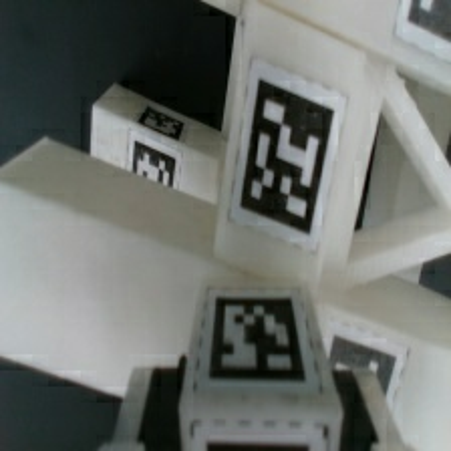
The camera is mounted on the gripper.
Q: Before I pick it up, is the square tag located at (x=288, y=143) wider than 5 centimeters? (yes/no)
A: no
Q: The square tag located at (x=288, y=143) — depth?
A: About 8.3 centimeters.
